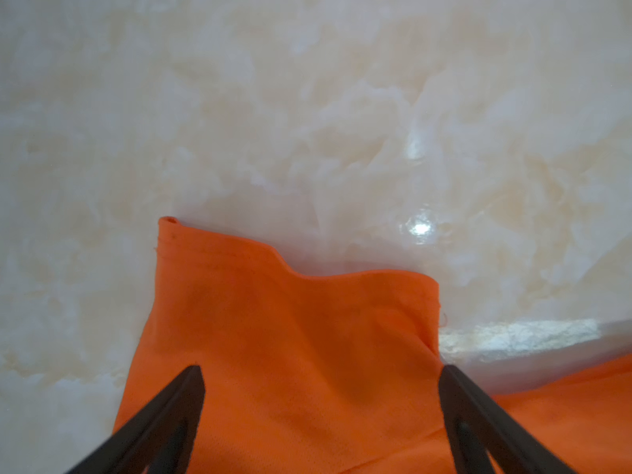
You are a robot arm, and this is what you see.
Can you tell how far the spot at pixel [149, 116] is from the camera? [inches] 5.2in.
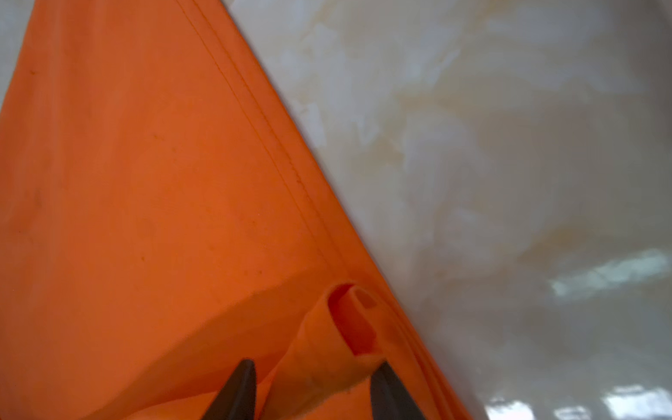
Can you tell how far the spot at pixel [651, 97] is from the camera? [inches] 3.2in.
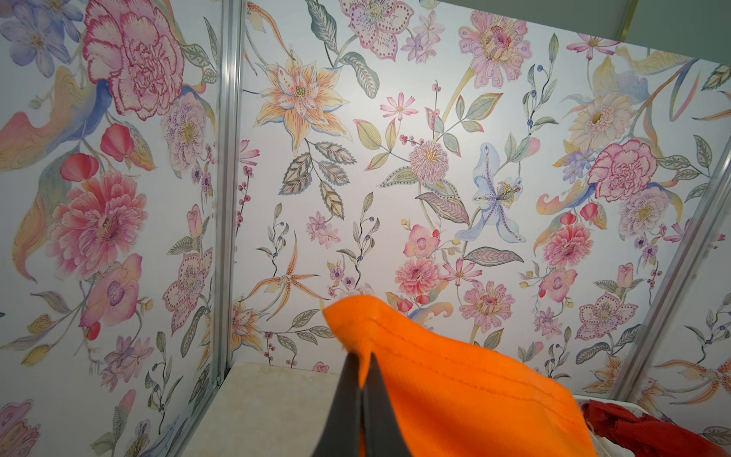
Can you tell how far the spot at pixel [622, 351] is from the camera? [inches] 29.8in.
